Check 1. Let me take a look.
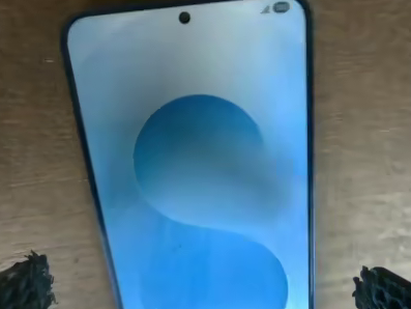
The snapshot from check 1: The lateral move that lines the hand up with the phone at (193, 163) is 5 mm left.
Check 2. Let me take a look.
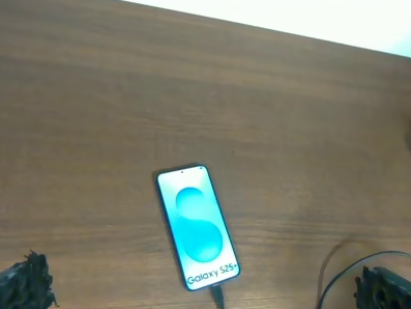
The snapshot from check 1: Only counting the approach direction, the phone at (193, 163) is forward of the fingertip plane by 33 mm.
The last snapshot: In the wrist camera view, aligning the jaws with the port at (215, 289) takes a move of 7 mm right and 260 mm down.
